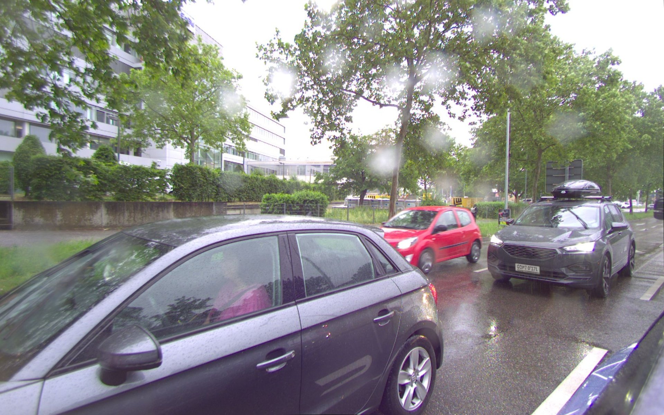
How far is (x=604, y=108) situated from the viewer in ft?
62.9

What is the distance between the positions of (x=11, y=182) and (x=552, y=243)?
695 inches

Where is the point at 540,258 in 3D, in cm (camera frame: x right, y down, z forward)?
(363, 90, 585)

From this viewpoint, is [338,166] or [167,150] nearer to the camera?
[338,166]

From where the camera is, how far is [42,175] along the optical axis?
13.7m

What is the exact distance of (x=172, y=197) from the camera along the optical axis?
16999 millimetres

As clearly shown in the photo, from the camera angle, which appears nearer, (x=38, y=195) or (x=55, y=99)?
(x=55, y=99)

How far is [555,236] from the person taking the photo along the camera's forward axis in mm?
5861

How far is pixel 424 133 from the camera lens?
16.5 m

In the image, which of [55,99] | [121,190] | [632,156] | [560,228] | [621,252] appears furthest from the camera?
[632,156]

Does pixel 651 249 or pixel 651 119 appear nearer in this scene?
pixel 651 249

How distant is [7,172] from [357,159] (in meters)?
27.0

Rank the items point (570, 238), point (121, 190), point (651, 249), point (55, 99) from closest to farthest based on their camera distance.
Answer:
point (570, 238), point (55, 99), point (651, 249), point (121, 190)

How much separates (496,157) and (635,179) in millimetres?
32680

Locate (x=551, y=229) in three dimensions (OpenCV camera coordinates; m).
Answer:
(4.09, 0.46, 6.26)

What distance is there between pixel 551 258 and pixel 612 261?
3.69 feet

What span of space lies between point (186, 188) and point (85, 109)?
10030 mm

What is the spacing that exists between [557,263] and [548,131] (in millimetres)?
22658

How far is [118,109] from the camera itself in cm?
832

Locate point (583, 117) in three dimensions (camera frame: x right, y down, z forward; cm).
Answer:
(1561, -506, 2090)

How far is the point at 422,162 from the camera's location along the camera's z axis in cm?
1827

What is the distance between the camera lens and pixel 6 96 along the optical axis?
6423mm

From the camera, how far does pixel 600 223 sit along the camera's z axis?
6.81 meters
